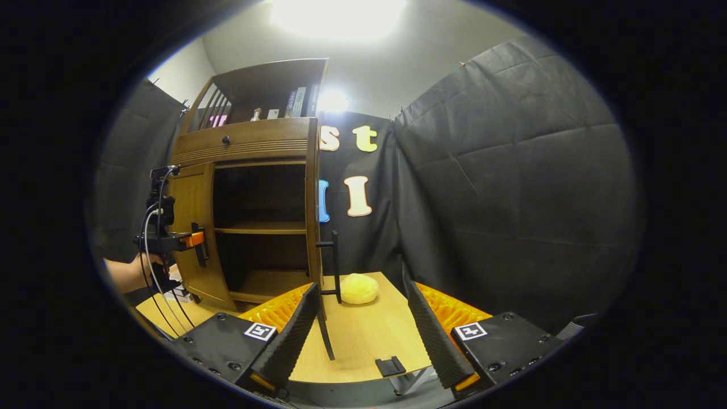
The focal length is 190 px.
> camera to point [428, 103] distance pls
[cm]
88.8 cm
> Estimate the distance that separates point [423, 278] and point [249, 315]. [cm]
106.5 cm
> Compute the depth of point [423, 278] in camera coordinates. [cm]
97.1 cm
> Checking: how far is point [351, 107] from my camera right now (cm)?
139.3 cm
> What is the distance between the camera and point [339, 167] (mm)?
1292 mm
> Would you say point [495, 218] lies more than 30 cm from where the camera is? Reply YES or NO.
YES
